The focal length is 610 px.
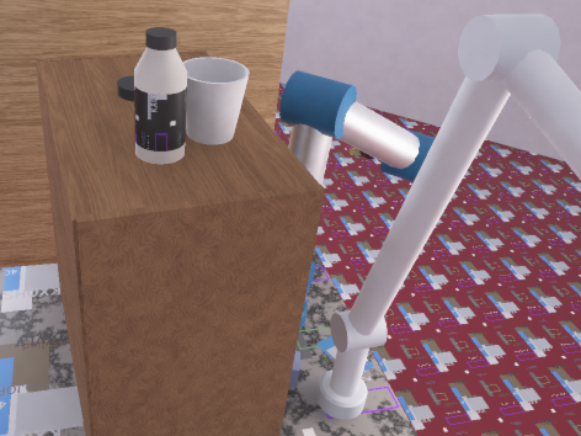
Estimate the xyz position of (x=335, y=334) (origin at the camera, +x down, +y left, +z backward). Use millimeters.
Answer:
(161, -61, -858)

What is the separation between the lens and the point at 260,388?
2.533ft

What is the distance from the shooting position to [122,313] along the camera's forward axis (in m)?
0.609

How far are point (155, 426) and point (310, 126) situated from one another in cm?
45.2

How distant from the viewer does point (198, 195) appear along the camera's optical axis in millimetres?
589

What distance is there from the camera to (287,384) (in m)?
0.790

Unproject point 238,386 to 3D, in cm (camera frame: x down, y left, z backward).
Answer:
(20.6, 6.5, -75.1)

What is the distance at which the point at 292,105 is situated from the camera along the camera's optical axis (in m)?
0.868

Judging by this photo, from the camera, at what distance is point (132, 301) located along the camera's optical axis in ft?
1.985

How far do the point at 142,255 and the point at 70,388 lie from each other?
421 millimetres

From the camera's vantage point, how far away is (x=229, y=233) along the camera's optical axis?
60.7 cm

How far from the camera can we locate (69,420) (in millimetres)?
844

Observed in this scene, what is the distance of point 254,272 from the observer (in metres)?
0.652

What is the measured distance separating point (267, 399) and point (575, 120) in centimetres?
49.5

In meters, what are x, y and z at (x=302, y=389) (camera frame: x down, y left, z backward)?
(0.263, -0.017, -0.950)
